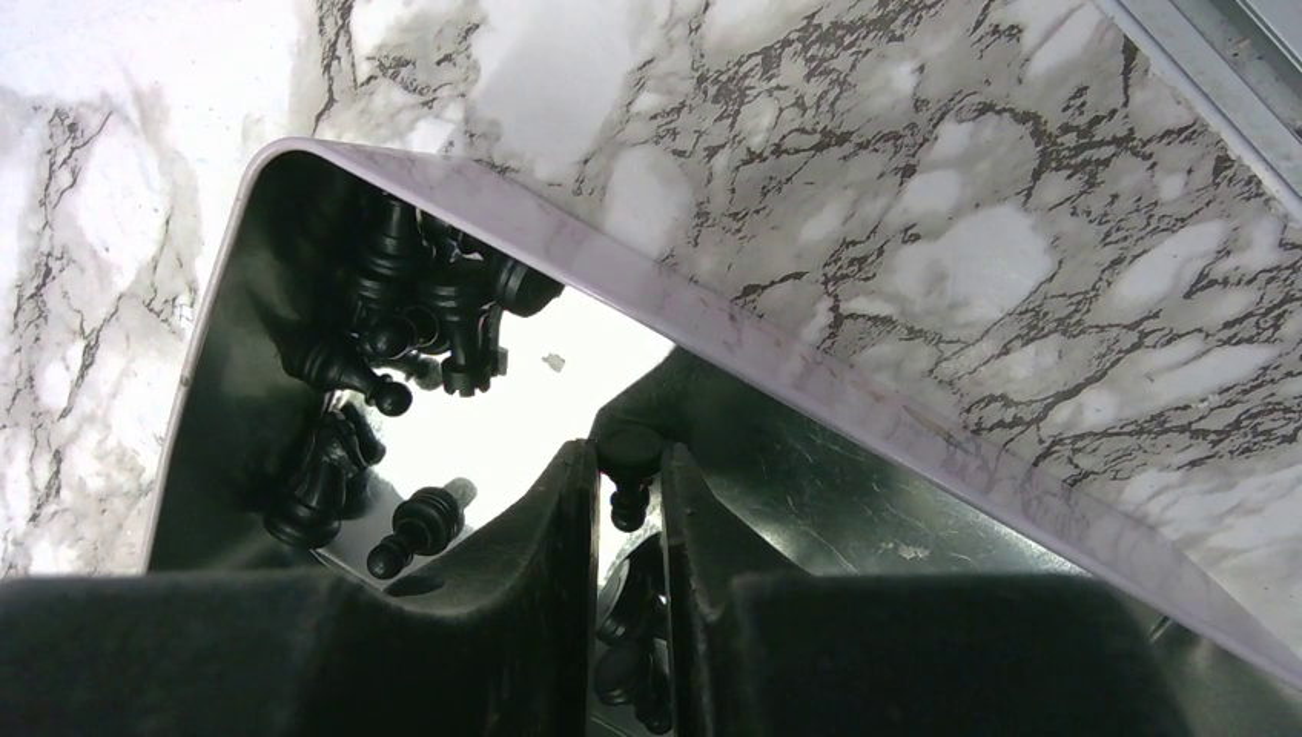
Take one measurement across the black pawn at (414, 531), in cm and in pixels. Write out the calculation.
Actual size ≈ 2.6 cm
Edge pixels: (367, 566), (456, 501)
Size in the image = √((456 - 367)² + (566 - 501)²) = 110 px
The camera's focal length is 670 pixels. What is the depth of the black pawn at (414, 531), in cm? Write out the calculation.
Depth = focal length · actual size / size in the image = 670 · 2.6 / 110 = 15.8 cm
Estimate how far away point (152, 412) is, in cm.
18.3
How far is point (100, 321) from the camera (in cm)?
17.9
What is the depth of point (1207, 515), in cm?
13.5
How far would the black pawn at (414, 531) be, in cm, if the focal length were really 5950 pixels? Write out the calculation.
Depth = focal length · actual size / size in the image = 5950 · 2.6 / 110 = 140.6 cm
